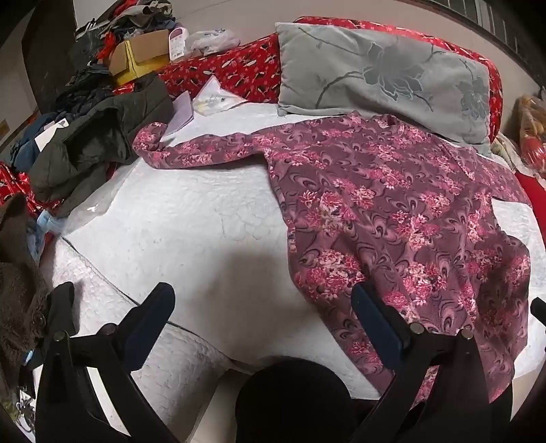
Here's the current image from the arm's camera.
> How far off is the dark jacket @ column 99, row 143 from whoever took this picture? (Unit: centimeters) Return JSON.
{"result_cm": 36.4}
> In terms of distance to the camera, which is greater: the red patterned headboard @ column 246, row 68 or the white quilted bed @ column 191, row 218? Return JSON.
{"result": "red patterned headboard"}
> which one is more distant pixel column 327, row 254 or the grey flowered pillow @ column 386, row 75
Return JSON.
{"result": "grey flowered pillow @ column 386, row 75"}
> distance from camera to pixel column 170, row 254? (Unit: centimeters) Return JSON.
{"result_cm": 26.1}
